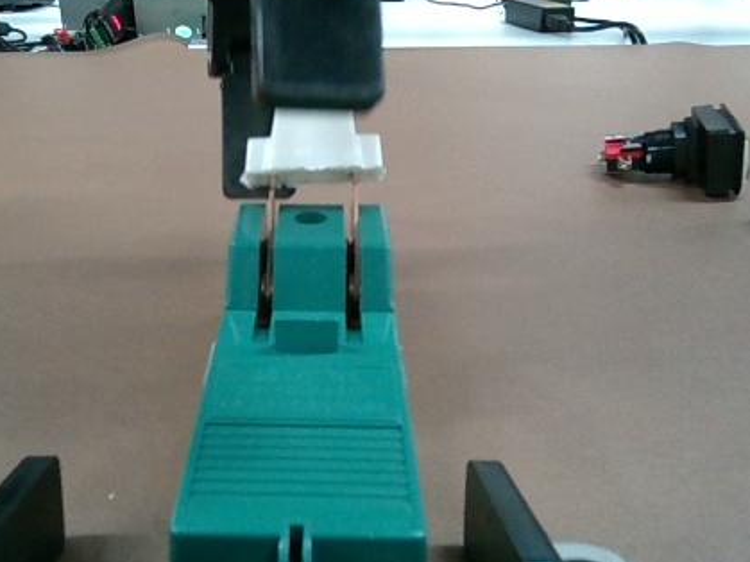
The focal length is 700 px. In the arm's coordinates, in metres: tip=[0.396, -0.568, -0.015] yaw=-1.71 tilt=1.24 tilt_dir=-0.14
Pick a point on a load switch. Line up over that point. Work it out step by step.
Load switch: at (298, 464)
Where the gripper would land: (266, 500)
Offset right in the picture ≈ 0.008 m
Offset up in the picture ≈ -0.025 m, after correcting for the viewing angle (in raw pixels, the point is above the landing spot)
Picture right, in the arm's axes = (cos(yaw), sin(yaw)) = (cos(-1.71), sin(-1.71)) = (-0.139, -0.990)
Picture up, in the arm's axes = (-sin(yaw), cos(yaw)) = (0.990, -0.139)
Move = offset right * picture right + offset up * picture up = 0.008 * (-0.139, -0.990) + (-0.025) * (0.990, -0.139) = (-0.026, -0.004) m
Goal = tip + move = (0.396, -0.568) + (-0.026, -0.004) = (0.370, -0.572) m
Distance to move = sqrt((-0.026)^2 + (-0.004)^2) = 0.026 m
Lined up before moving (within 0.02 m)? 0.026 >= 0.02, so no
